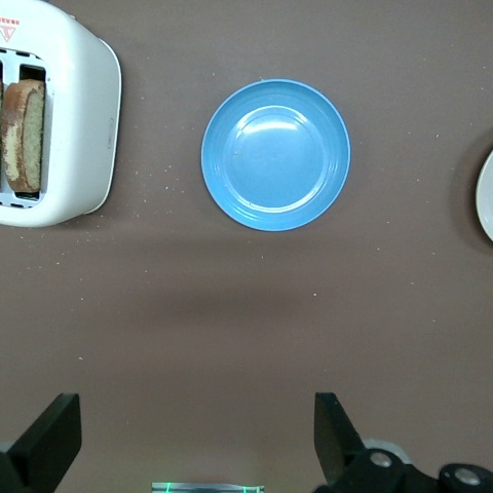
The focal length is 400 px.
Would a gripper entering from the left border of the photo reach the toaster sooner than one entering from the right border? Yes.
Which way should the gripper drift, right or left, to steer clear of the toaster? Right.
